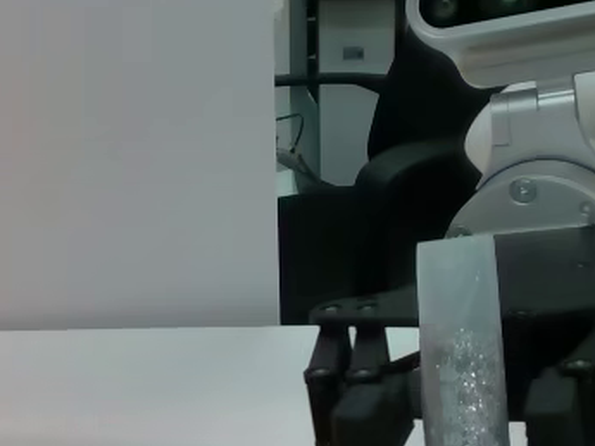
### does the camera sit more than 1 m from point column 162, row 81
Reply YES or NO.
NO

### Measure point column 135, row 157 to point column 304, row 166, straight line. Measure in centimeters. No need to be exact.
177

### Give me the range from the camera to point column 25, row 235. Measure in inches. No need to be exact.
28

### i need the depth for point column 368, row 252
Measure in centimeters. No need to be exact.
136

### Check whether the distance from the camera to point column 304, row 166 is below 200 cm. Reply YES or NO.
NO

